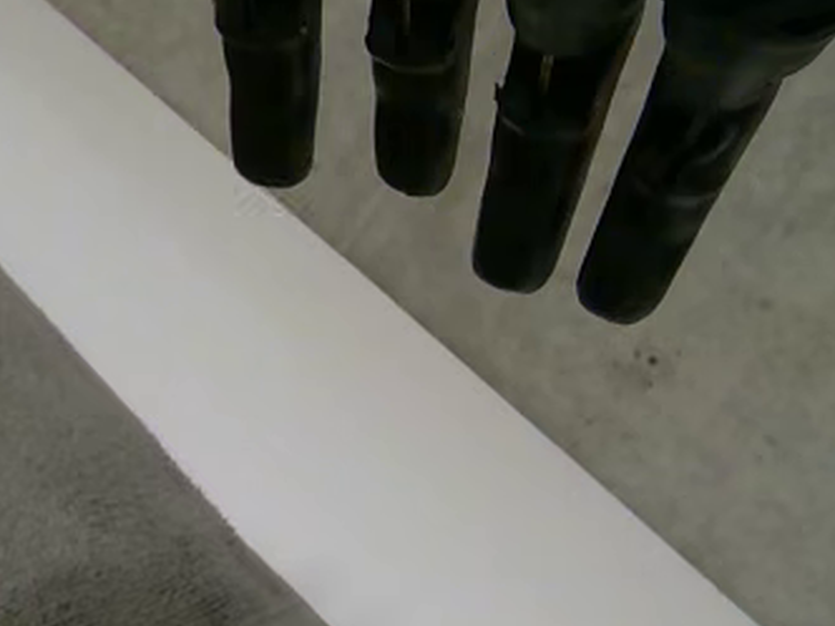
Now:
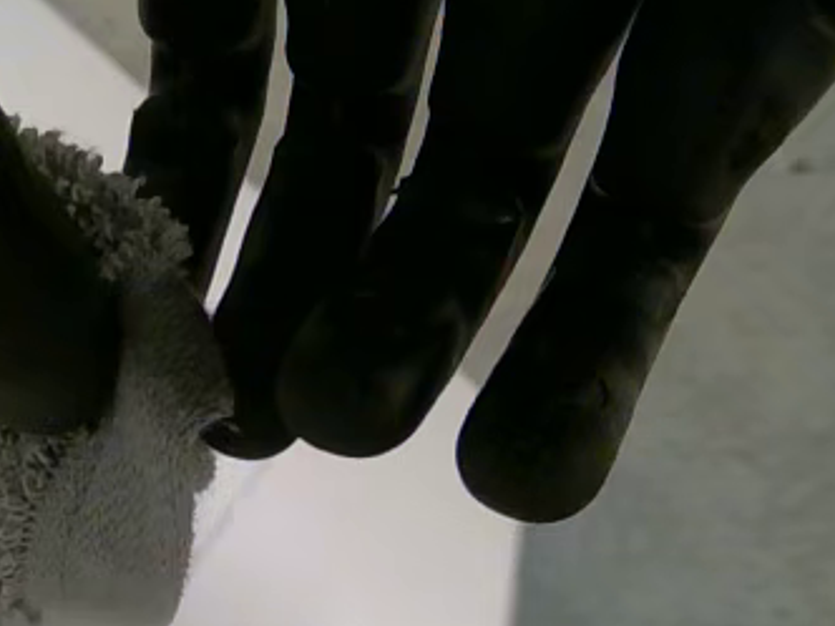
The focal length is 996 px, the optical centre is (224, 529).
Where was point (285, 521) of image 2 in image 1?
out of view
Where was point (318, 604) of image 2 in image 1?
out of view
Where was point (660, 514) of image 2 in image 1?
out of view
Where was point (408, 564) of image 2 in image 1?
out of view
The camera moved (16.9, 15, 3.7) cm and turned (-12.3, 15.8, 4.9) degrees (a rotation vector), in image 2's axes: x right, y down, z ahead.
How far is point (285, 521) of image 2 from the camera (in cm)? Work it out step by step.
Match in image 1: out of view, so can't triangulate
Depth ≈ 36.9 cm
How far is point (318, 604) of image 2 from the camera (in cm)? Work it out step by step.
Match in image 1: out of view, so can't triangulate
Depth ≈ 34.9 cm
